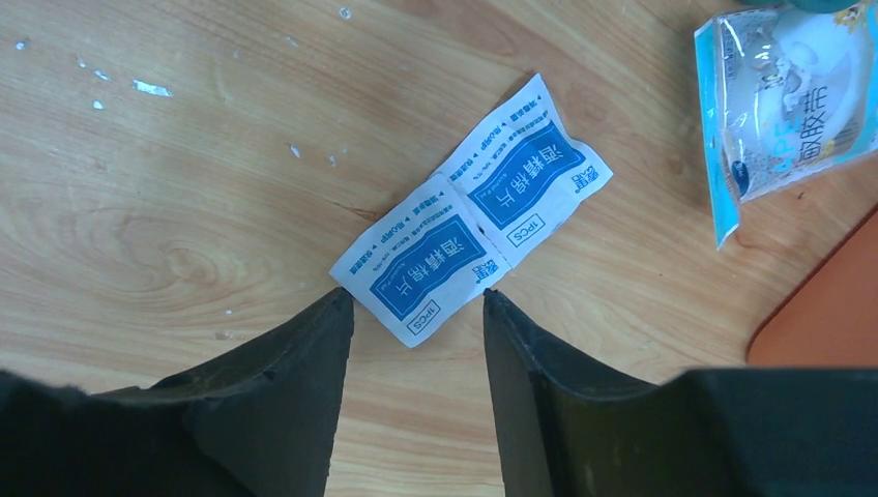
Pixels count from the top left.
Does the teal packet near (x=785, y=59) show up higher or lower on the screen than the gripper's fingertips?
Higher
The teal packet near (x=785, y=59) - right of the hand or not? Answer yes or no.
Yes
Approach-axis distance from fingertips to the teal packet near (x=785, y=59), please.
0.064 m
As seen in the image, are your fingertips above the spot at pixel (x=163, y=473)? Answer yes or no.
Yes
